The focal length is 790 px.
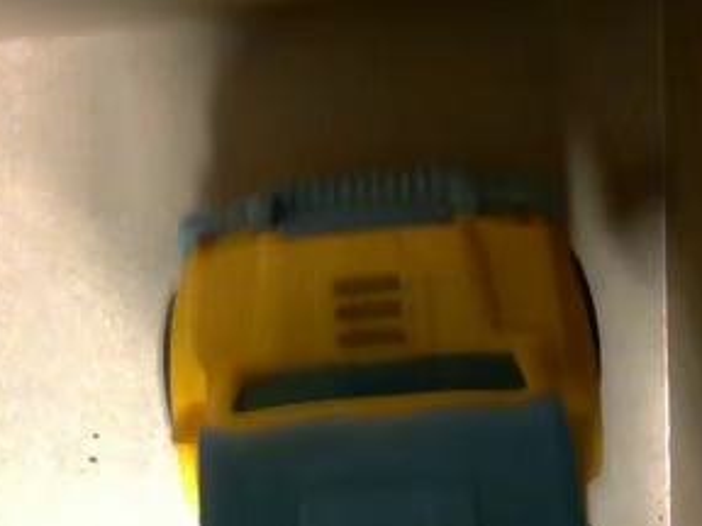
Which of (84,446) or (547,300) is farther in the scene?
(84,446)

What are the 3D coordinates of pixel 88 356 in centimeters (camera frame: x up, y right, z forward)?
(-1.8, -4.9, 14.6)

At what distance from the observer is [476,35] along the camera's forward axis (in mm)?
139

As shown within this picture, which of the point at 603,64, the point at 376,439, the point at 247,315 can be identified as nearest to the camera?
the point at 376,439

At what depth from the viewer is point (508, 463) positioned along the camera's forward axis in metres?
0.08

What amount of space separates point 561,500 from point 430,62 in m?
0.09

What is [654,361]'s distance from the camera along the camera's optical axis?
0.15 meters

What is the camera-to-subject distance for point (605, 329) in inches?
5.73

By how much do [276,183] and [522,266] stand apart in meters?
0.06

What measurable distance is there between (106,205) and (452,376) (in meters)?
0.08

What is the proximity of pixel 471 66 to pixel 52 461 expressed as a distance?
107 mm

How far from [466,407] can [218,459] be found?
0.086ft

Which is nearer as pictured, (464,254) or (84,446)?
(464,254)

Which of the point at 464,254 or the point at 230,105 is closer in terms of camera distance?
the point at 464,254

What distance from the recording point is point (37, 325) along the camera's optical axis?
145 mm

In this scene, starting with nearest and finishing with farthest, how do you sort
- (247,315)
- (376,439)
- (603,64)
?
(376,439), (247,315), (603,64)

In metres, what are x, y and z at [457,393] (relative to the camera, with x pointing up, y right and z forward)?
(-0.014, 0.011, 0.085)

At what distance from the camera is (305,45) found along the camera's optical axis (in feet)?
0.46

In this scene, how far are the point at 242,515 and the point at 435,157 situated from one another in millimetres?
81

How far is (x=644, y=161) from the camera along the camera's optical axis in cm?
14.1

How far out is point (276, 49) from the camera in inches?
5.48

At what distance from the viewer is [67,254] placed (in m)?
0.14

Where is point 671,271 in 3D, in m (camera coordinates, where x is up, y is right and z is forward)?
(-0.002, 0.056, 0.140)
